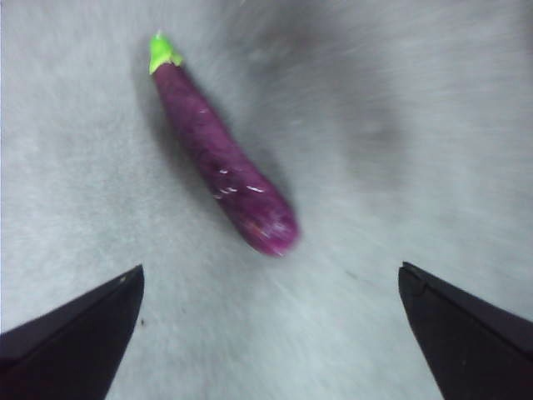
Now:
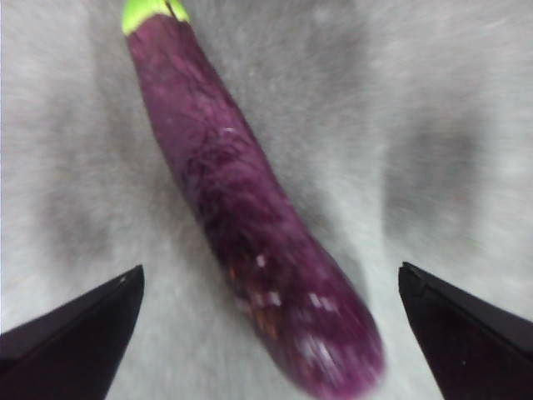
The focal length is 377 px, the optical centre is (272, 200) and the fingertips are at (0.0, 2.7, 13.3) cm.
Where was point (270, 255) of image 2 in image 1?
[228, 168]
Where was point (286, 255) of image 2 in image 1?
[235, 168]
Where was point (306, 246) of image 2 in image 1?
[247, 163]
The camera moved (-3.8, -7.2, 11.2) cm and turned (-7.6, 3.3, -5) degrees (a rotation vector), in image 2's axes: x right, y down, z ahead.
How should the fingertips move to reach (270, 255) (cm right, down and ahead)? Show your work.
Same point in image 1: (228, 168)
Lens distortion: small
Without the rotation = (228, 168) rotated by (7.6, -3.3, 5) degrees = (210, 111)
Shift in y = 111 - 255 = -144 px
Pixels from centre = 111 - 200 = -89 px
Depth = (focal length * move down - pixels from centre * move ahead) / shift = (377 * (-7.2) - (-89) * 11.2) / (-144) = (-2714.4 - (-996.8)) / (-144) = -1717.6 / (-144) = 11.9 cm
Right of the camera = (x - centre x) * depth / focal length = (270 - 272) * 11.9 / 377 = -0.1 cm
Down from the camera = (y - centre y) * depth / focal length = (255 - 200) * 11.9 / 377 = 1.7 cm
From the fingertips = (right, down, depth) - fingertips = (-0.1, 1.7, 11.9) - (0.0, 2.7, 13.3) = (-0.1, -1.0, -1.4) cm
Between the fingers? maybe
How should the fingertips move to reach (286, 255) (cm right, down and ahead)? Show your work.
Same point in image 1: (235, 168)
Lens distortion: small
Without the rotation = (235, 168) rotated by (7.6, -3.3, 5) degrees = (217, 112)
Shift in y = 112 - 255 = -143 px
Pixels from centre = 112 - 200 = -88 px
Depth = (focal length * move down - pixels from centre * move ahead) / shift = (377 * (-7.2) - (-88) * 11.2) / (-143) = (-2714.4 - (-985.6)) / (-143) = -1728.8 / (-143) = 12.1 cm
Right of the camera = (x - centre x) * depth / focal length = (286 - 272) * 12.1 / 377 = 0.4 cm
Down from the camera = (y - centre y) * depth / focal length = (255 - 200) * 12.1 / 377 = 1.8 cm
From the fingertips = (right, down, depth) - fingertips = (0.4, 1.8, 12.1) - (0.0, 2.7, 13.3) = (0.4, -0.9, -1.2) cm
Between the fingers? maybe
